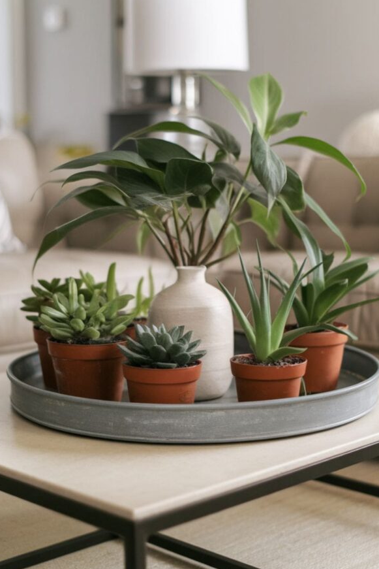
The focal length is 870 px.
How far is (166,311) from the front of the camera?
119cm

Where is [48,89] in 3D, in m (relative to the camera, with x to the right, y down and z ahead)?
(-0.92, -1.27, 5.69)

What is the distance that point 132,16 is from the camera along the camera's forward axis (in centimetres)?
361

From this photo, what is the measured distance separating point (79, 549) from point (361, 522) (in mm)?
548

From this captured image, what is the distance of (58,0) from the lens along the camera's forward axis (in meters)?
5.56

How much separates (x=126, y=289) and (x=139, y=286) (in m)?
0.97

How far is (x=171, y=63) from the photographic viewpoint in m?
3.50

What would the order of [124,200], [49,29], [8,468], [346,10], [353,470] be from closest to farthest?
[8,468] < [124,200] < [353,470] < [346,10] < [49,29]

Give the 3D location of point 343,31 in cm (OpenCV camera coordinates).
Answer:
(77, -126, 434)

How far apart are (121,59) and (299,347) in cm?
436

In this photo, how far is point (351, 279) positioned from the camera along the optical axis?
1259 mm

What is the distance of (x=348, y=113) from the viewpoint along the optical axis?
4348 millimetres

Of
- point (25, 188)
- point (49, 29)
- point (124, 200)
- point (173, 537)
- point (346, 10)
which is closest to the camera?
point (124, 200)

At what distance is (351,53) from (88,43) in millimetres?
1840

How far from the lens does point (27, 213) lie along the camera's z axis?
2852 millimetres

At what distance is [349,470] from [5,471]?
1.17m

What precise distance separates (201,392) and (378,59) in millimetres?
3390

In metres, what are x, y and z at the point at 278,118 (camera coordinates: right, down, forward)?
(0.13, -0.25, 1.29)

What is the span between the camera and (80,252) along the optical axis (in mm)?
2640

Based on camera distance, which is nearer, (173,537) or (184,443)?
(184,443)

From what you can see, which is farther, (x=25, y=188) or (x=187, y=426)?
(x=25, y=188)

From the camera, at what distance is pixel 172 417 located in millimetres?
989

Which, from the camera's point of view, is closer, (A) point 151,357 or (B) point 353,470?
(A) point 151,357
